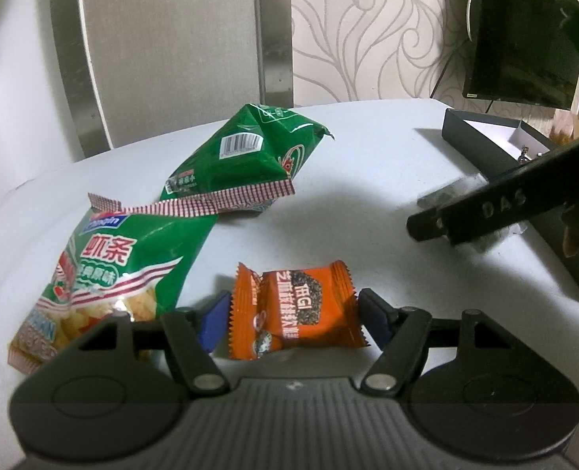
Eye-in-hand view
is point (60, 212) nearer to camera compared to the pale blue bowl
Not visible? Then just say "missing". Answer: missing
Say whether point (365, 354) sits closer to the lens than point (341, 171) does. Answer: Yes
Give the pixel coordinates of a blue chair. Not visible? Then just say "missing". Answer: missing
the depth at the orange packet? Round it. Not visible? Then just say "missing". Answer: 0.14 m.
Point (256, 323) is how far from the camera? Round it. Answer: 0.13 m or so.
